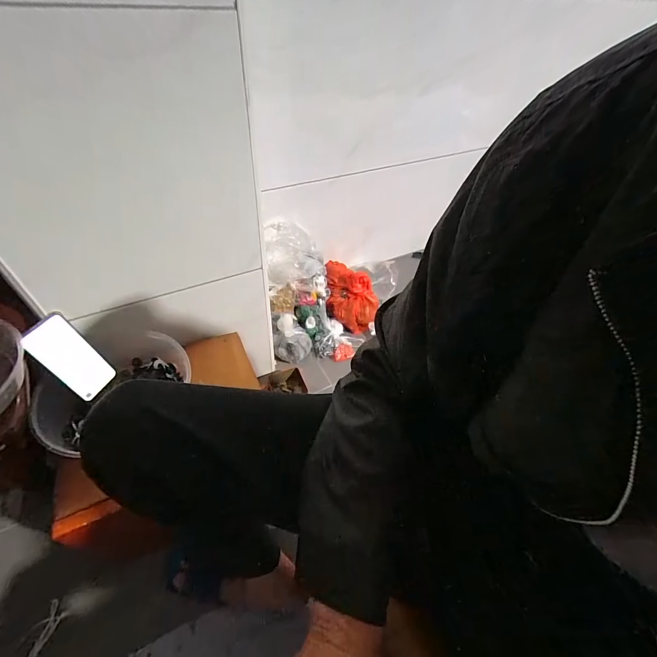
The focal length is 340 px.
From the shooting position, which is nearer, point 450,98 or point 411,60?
point 411,60

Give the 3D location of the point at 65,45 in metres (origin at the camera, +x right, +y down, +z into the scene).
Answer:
(-0.294, -0.316, 0.374)

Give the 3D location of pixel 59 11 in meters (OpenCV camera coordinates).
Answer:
(-0.267, -0.314, 0.331)

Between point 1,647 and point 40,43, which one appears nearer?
point 40,43

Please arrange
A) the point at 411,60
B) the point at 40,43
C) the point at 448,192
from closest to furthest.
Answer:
the point at 40,43
the point at 411,60
the point at 448,192

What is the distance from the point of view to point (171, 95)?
0.481 m

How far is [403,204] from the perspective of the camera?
1.323 m

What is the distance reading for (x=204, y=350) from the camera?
696 millimetres

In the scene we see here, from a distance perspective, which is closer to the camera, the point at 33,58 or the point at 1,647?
the point at 33,58

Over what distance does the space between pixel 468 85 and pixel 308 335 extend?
946 mm

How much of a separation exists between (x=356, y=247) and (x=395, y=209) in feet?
0.692

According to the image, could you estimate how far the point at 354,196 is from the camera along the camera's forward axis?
3.760 ft

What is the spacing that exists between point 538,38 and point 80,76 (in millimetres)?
1255

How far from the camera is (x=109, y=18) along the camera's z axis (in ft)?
1.159

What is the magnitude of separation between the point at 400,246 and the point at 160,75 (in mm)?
1223

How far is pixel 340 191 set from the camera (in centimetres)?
108.1

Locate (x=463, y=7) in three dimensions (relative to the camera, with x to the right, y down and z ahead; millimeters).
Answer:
(321, -769, 811)

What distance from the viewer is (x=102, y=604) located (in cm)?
63.7

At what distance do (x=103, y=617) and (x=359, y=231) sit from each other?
1.285 metres

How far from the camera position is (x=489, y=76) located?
1087 millimetres

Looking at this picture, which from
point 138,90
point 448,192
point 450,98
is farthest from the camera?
point 448,192

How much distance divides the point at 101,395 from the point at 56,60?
1.688 ft

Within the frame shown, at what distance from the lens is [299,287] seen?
1.091 meters
